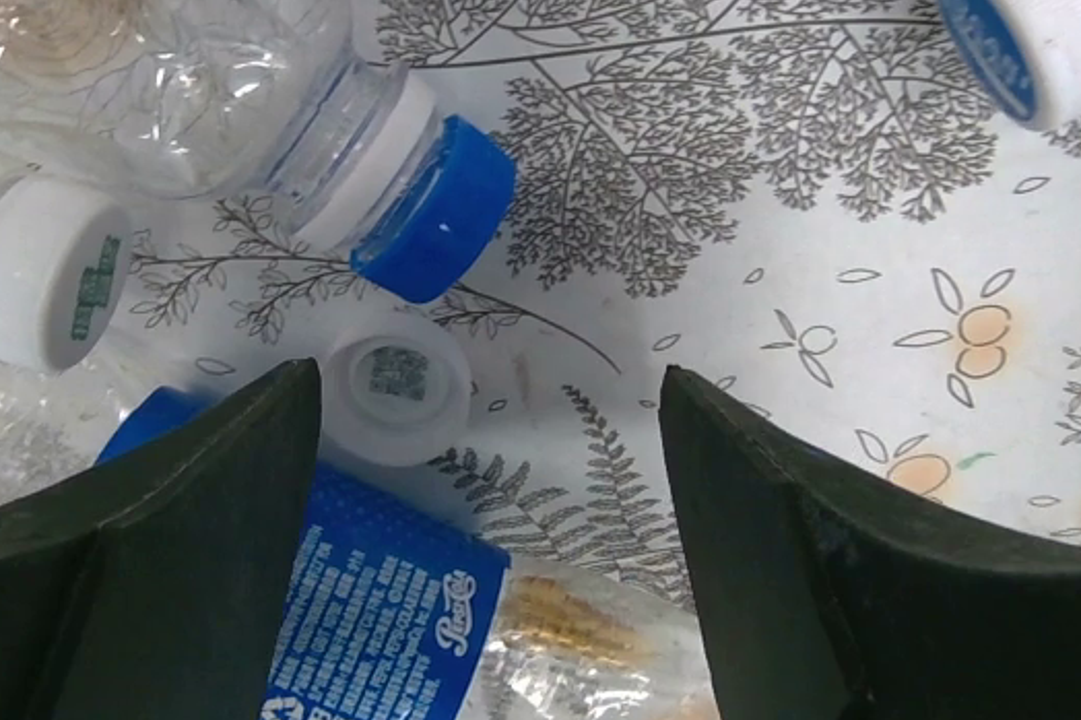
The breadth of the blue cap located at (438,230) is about 14 mm.
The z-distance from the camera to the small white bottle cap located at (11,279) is 116 mm.
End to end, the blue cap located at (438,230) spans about 28 mm.
